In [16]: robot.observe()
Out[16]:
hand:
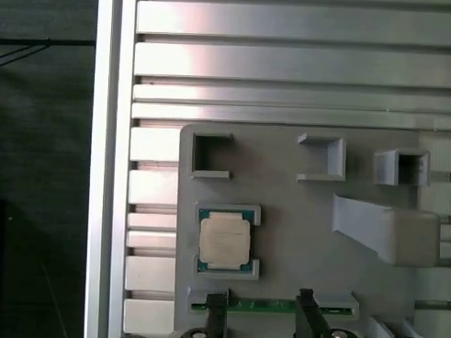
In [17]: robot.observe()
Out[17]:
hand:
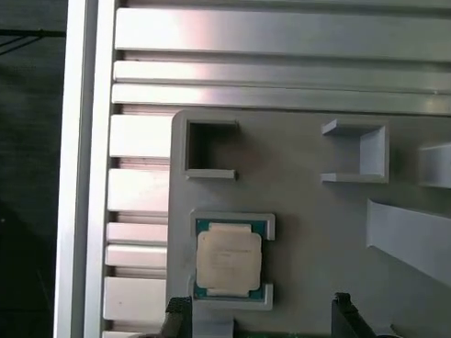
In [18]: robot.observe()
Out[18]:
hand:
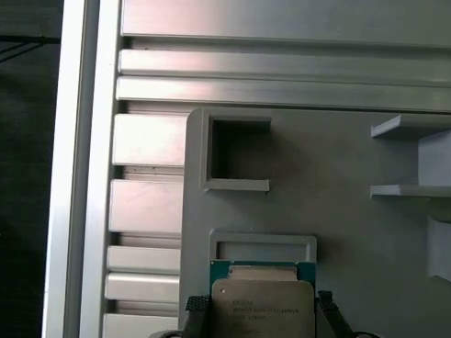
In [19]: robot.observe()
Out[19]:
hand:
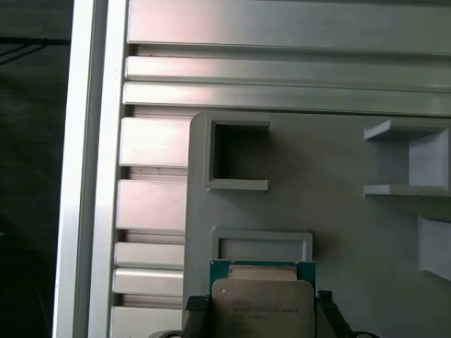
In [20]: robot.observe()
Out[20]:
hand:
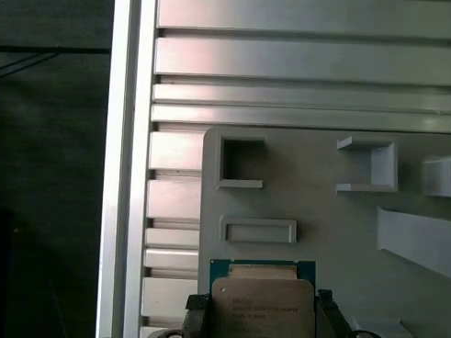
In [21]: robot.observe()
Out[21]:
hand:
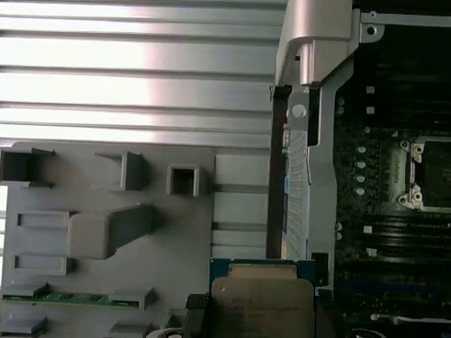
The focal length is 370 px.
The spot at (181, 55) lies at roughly 39.7 cm from the camera.
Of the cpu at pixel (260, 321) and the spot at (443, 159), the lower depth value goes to the cpu at pixel (260, 321).
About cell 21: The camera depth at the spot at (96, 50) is 40.2 cm.
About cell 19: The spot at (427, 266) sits 20.8 cm from the camera.
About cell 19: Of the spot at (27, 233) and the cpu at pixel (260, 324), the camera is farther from the spot at (27, 233).
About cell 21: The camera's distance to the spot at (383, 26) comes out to 21.7 cm.
